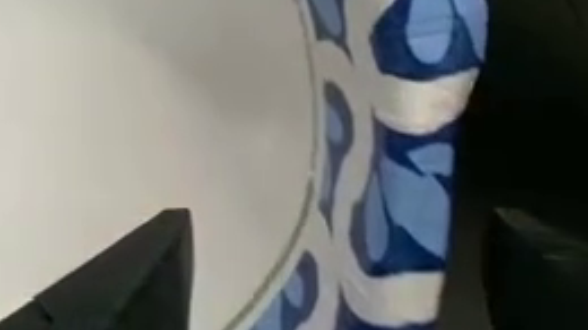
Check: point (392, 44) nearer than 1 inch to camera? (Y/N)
N
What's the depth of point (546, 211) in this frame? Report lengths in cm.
It's roughly 13.6 centimeters from the lens.
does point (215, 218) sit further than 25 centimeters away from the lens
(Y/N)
N
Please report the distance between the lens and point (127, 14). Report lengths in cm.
Roughly 14.1 centimeters.
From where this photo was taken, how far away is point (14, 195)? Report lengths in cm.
It's about 15.2 centimeters away.
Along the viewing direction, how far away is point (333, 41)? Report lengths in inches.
I'd estimate 4.3 inches.
